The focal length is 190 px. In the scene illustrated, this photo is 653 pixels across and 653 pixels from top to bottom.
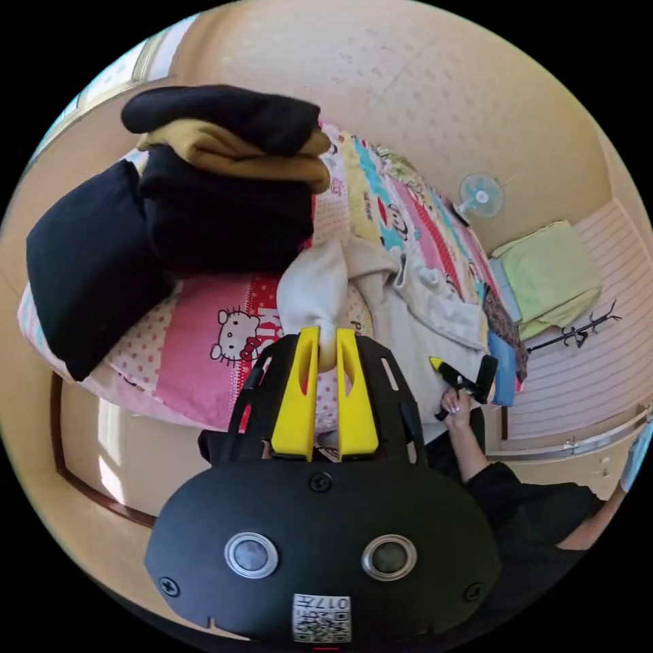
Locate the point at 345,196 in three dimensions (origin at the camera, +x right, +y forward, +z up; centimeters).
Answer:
(5.8, 60.2, 50.6)

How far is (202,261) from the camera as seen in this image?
0.874 feet

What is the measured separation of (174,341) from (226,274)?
160 millimetres

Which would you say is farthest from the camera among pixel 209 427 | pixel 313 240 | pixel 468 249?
pixel 468 249

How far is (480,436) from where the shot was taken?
0.533m

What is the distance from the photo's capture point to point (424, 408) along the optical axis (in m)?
0.456

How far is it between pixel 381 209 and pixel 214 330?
0.777 m

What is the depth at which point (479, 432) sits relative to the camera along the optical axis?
1.783 feet

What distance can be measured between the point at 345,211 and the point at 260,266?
0.413 m

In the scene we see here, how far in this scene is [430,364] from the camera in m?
0.497

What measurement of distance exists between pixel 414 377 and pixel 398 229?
0.599 meters

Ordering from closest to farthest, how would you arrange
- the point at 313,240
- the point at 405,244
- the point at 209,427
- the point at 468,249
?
the point at 209,427 < the point at 313,240 < the point at 405,244 < the point at 468,249

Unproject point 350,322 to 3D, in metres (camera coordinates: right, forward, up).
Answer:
(0.044, 0.415, 0.025)

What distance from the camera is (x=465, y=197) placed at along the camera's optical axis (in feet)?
3.954

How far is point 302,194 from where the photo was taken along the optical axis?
0.875ft

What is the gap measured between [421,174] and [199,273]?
6.551 feet

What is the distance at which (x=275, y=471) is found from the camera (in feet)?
0.158

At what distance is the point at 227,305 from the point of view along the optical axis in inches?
12.48

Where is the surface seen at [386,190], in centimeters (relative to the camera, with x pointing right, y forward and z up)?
(29.6, 81.7, 75.1)

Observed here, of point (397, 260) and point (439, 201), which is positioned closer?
point (397, 260)

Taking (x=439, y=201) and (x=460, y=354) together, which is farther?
(x=439, y=201)

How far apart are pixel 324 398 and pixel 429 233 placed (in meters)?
0.969

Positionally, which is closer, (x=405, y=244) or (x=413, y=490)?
(x=413, y=490)
